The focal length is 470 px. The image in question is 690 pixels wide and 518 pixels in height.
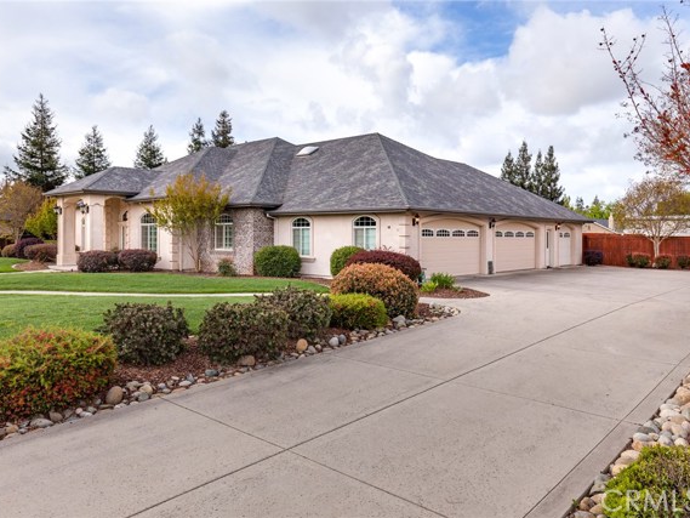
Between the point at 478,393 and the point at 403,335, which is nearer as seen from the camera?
the point at 478,393

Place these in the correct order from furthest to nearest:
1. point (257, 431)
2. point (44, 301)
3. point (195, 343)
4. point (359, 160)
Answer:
point (359, 160), point (44, 301), point (195, 343), point (257, 431)

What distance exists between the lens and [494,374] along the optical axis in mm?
6232

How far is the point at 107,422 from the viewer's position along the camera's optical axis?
4.79 meters

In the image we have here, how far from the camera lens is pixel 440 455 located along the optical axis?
4.01 meters

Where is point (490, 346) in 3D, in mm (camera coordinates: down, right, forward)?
(1431, 2387, 7704)

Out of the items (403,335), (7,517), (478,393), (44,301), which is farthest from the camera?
(44,301)

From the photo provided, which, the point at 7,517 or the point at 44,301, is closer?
the point at 7,517

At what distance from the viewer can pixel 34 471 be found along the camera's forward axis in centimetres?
383

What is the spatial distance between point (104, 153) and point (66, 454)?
5850 centimetres

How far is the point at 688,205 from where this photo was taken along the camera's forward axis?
84.8ft

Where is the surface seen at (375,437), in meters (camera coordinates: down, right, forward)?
(1.65, 0.28, 4.38)

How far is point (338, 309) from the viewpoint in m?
8.69

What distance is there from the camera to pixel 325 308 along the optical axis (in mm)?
7964

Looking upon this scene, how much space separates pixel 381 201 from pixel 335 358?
35.3 feet

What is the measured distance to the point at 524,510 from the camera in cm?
324

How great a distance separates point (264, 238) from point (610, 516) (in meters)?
18.0

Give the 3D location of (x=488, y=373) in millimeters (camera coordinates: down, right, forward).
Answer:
(1524, 1915, 6285)

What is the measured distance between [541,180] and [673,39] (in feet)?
168

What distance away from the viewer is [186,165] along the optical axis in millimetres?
24779

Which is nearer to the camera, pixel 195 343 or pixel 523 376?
pixel 523 376

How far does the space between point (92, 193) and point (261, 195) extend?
8.71 metres

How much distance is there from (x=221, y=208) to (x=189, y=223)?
1685 millimetres
